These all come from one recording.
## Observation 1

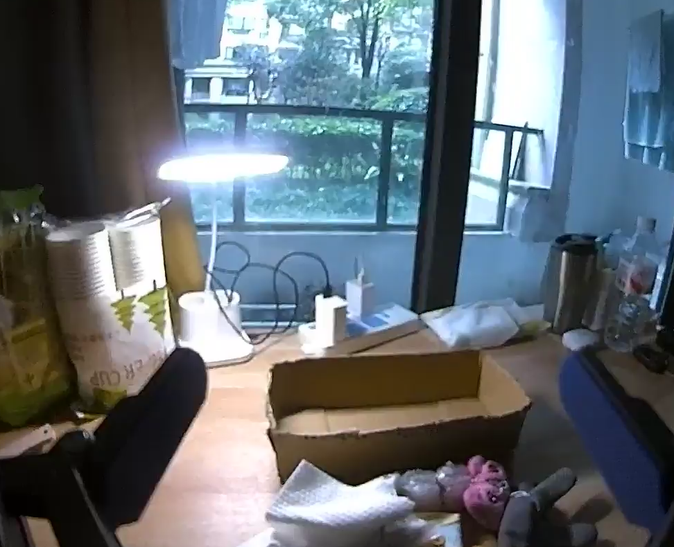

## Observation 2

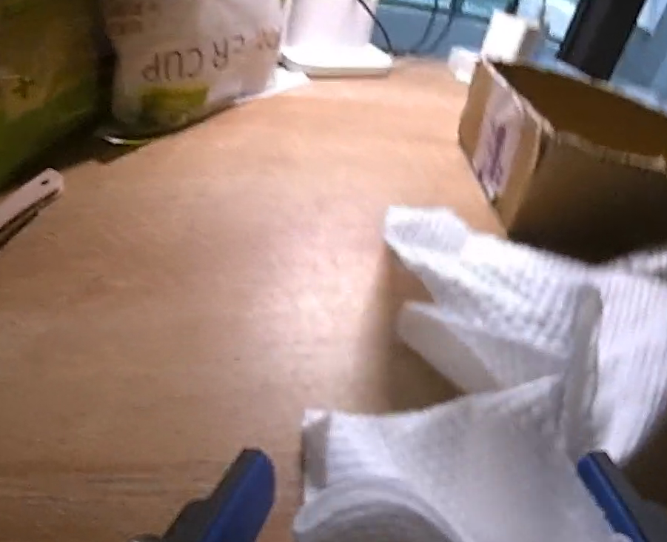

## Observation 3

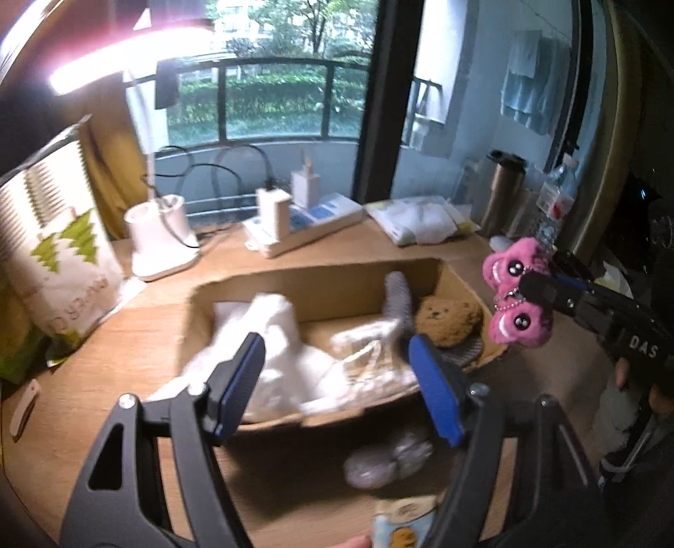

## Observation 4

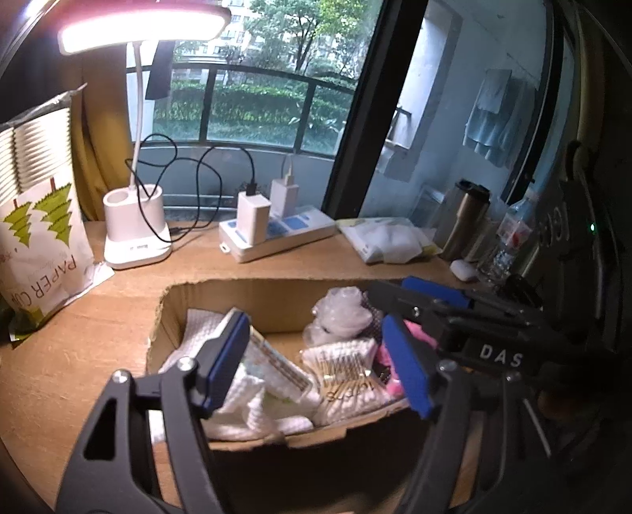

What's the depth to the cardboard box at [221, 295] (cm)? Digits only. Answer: 19.8
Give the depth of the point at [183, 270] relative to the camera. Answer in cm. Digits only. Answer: 27.7
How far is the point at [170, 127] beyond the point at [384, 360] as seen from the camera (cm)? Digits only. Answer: 17.8
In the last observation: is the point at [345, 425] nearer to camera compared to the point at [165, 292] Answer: yep
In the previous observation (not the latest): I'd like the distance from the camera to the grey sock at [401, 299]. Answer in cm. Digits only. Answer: 24.7
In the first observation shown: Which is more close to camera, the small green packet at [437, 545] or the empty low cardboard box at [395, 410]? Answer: small green packet
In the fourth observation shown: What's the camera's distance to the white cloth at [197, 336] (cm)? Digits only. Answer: 18.4
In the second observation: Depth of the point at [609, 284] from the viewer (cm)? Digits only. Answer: 18.4
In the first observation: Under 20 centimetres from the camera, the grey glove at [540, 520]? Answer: nope
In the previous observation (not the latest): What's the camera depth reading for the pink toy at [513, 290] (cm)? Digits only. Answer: 14.4
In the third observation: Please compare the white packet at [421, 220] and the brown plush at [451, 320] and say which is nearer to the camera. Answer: brown plush
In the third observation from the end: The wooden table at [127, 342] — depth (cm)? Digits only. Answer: 16.4
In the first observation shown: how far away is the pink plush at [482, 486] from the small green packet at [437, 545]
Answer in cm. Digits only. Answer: 7.3
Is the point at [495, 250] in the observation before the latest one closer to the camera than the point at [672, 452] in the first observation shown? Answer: nope
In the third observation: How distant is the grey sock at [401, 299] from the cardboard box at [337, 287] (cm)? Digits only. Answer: 6.4
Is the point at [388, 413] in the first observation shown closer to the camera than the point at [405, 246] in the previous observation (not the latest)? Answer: nope
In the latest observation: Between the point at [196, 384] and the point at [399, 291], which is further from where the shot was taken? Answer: point at [399, 291]
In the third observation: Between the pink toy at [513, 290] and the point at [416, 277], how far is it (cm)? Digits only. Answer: 13.4
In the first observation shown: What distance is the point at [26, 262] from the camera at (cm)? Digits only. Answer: 36.6
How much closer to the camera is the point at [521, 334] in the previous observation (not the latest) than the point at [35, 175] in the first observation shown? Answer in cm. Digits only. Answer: 30.4
